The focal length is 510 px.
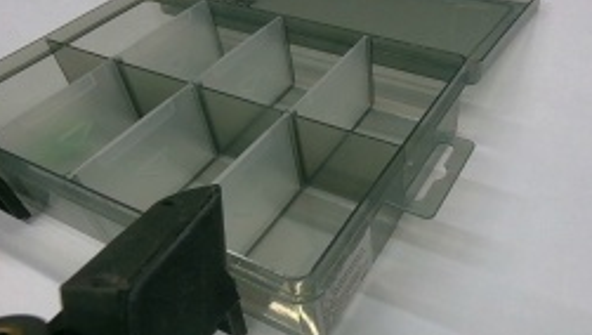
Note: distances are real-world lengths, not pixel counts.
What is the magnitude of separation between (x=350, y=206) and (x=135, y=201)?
85mm

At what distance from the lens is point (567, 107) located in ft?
0.79

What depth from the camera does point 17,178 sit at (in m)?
0.21

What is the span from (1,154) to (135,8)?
13.1 centimetres

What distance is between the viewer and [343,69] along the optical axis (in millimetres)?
223

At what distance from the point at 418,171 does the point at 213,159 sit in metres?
0.11

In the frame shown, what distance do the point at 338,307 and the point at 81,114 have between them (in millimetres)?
145

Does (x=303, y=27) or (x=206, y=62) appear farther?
(x=206, y=62)

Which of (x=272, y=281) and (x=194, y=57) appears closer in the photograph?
(x=272, y=281)

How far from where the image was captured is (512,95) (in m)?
0.25

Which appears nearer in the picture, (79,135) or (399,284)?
(399,284)

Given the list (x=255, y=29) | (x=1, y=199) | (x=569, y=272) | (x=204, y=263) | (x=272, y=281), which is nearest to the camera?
(x=204, y=263)

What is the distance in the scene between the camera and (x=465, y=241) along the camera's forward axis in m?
0.19

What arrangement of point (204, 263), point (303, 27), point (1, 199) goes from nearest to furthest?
point (204, 263), point (1, 199), point (303, 27)

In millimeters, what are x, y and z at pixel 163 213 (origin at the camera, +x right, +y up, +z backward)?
(-21, -8, -87)

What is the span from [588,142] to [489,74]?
0.229ft

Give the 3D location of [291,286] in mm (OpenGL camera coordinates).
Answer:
(-1, -33, -143)

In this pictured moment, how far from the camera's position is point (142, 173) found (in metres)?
0.21

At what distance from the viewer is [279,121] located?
19.3cm

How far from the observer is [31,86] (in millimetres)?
269

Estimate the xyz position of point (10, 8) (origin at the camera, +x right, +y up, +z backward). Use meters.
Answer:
(-0.202, 0.114, -0.404)

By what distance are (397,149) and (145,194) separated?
10.4cm

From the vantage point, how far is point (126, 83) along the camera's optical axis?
0.25 metres
